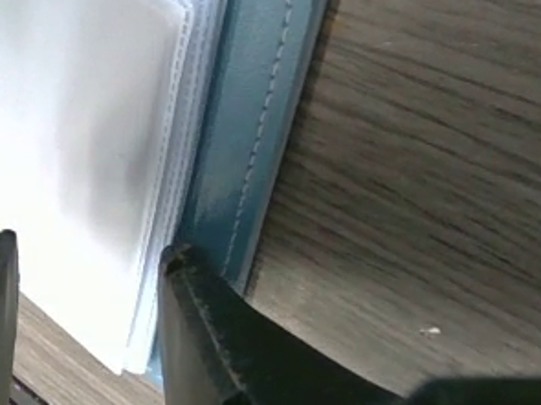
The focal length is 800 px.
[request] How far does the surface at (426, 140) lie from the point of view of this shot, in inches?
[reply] Roughly 4.5 inches.
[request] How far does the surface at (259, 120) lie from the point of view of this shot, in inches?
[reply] Roughly 4.8 inches.
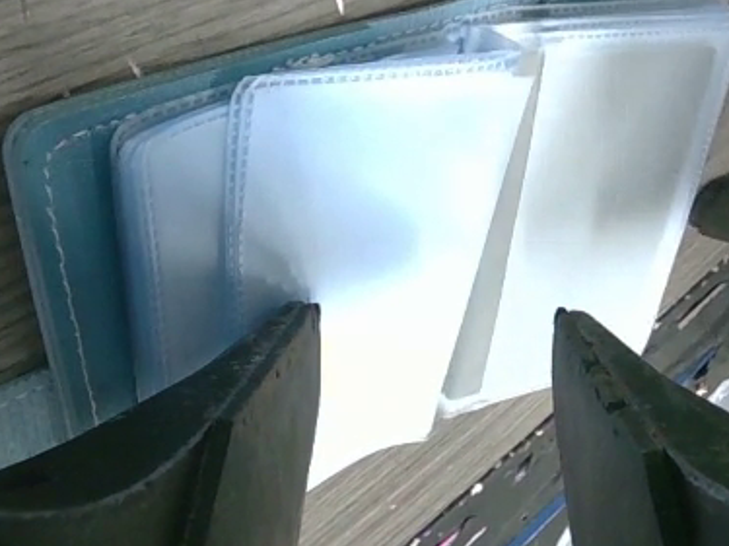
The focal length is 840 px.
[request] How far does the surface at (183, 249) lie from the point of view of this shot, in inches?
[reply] Roughly 4.9 inches.
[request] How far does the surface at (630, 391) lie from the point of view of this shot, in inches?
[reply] Roughly 3.8 inches.
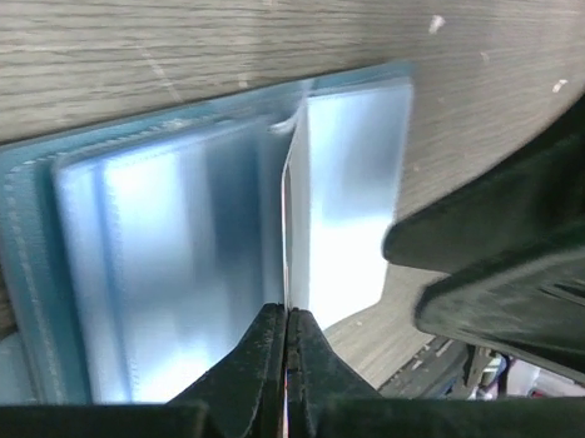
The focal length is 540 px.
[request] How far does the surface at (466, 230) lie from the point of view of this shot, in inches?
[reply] Roughly 7.3 inches.
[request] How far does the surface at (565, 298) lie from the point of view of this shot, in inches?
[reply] Roughly 6.0 inches.
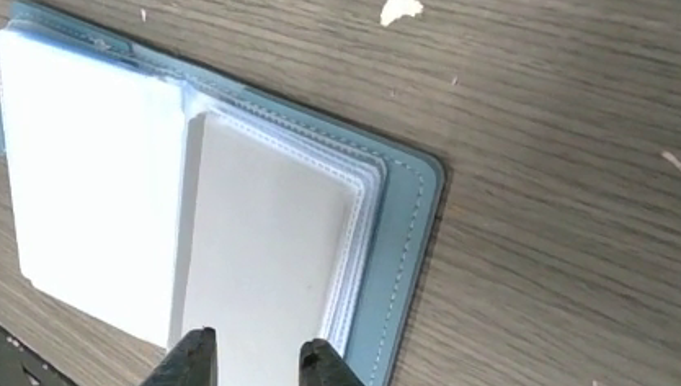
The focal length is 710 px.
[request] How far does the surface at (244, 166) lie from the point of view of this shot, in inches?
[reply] Roughly 7.2 inches.
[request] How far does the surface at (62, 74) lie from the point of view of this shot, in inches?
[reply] Roughly 8.2 inches.
